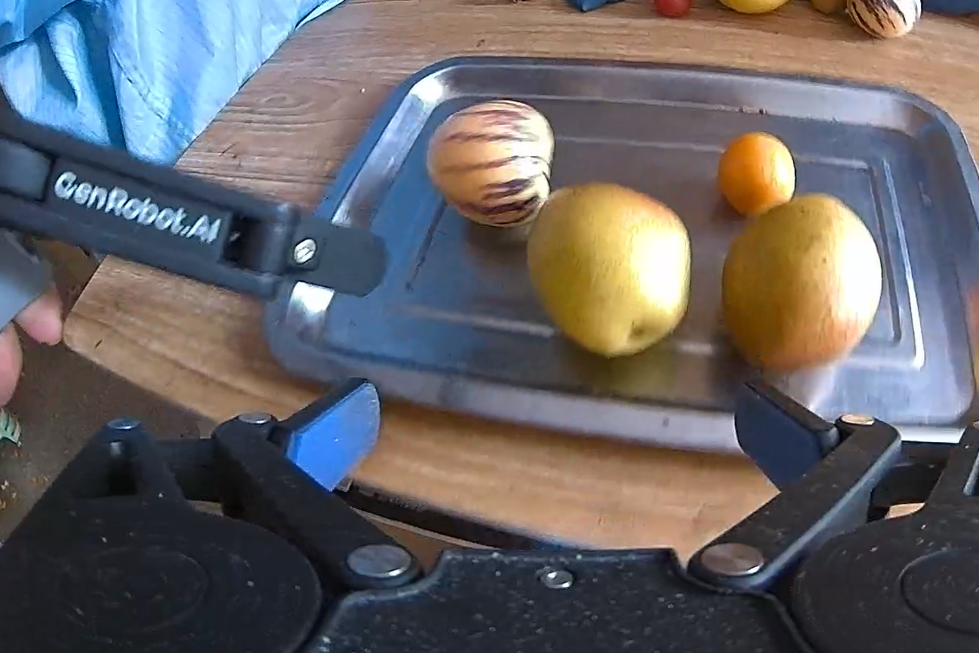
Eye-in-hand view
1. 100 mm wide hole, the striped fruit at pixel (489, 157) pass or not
yes
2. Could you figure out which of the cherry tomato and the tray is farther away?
the cherry tomato
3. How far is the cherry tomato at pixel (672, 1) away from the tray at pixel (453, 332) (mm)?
250 mm
